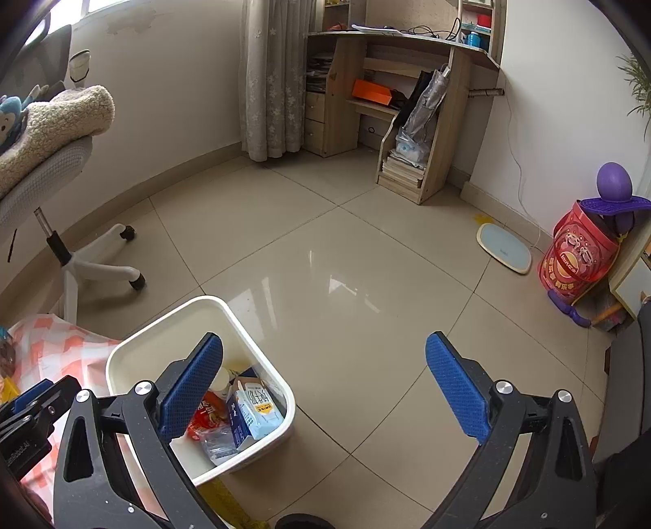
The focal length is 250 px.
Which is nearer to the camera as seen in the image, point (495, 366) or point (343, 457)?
point (343, 457)

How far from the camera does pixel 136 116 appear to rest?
2.443 feet

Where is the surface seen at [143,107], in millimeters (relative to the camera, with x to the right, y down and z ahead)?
(-839, -729, 745)

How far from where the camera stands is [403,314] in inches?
25.24

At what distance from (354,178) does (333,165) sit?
161mm

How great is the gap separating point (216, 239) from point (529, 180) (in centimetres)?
129.6

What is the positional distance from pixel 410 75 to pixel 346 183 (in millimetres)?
670

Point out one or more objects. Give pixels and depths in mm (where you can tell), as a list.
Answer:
- red bucket (577, 252)
- scale (504, 248): 836 mm
- wooden desk (406, 102)

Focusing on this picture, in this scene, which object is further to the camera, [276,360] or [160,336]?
[276,360]

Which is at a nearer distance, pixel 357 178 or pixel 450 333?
pixel 450 333

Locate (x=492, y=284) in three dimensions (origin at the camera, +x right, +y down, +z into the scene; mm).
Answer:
(567, 63, 717)

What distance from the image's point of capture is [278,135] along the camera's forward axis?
1.095 metres

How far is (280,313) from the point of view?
631mm

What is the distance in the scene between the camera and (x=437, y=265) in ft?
2.537

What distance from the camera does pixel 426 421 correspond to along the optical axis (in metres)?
0.442

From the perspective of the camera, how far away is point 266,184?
3.509 feet

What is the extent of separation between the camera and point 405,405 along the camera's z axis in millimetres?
473

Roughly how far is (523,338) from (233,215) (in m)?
1.100
